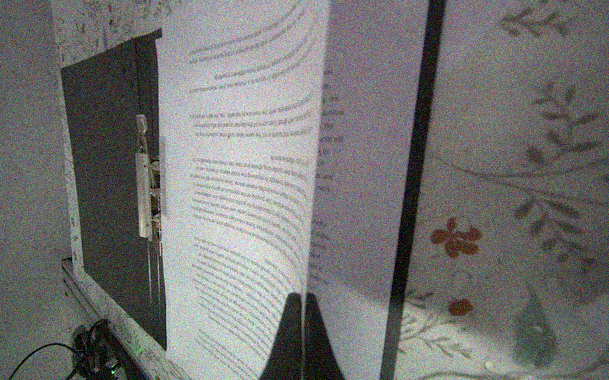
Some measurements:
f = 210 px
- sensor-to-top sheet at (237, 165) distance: 5.9 inches
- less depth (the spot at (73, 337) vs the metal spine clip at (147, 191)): the metal spine clip at (147, 191)
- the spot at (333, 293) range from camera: 4.8 inches
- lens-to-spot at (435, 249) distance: 3.8 inches
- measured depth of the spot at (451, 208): 3.6 inches
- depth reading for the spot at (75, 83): 11.7 inches
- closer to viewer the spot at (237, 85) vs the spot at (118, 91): the spot at (237, 85)
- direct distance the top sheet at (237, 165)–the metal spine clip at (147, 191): 3.9 inches
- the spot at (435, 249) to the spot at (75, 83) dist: 18.0 inches
